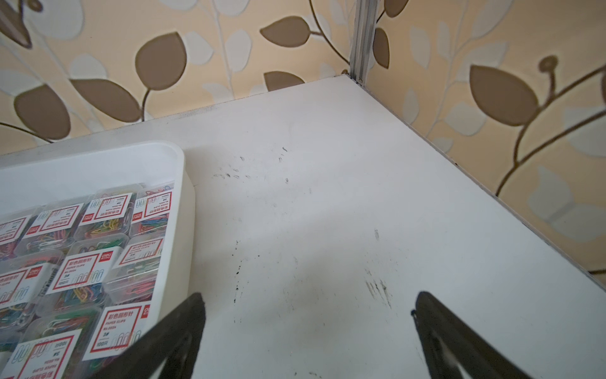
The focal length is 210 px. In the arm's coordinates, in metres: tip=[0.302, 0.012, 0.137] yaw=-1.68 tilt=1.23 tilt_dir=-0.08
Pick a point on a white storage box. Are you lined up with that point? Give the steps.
White storage box: pixel (62, 182)
Spot straight below the gripper: (317, 355)
Error right in the picture: about -0.311 m
Error up in the picture: about 0.151 m
Picture right, in the arm's axes = (cos(yaw), sin(yaw)) = (cos(-1.68), sin(-1.68)) = (-0.109, -0.994)
Picture up, in the arm's axes = (-sin(yaw), cos(yaw)) = (0.994, -0.109)
Move = error right * picture right + error up * picture up = -0.311 * (-0.109, -0.994) + 0.151 * (0.994, -0.109) = (0.184, 0.293) m
New position = tip + move = (0.302, 0.012) + (0.184, 0.293) = (0.486, 0.305) m
Distance to move = sqrt(0.184^2 + 0.293^2) = 0.346 m
Lined up (within 0.02 m)? 0.346 >= 0.02, so no
